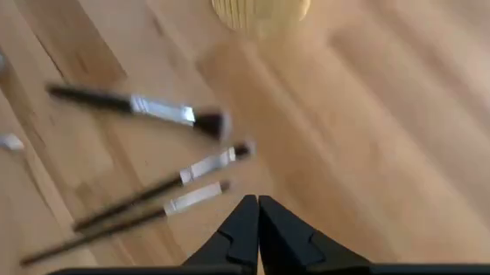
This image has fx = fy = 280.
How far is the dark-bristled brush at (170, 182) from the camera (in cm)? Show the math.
Physical span ≈ 13.7 cm
Edge pixels: (74, 226), (254, 145)
Apparent span = √((254 − 74)² + (226 − 145)²) = 197 px
Depth = focal length × physical span ÷ apparent span = 280 × 13.7 ÷ 197 = 19.5 cm
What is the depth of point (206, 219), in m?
0.19
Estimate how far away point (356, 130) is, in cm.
19.6
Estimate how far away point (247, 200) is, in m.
0.10
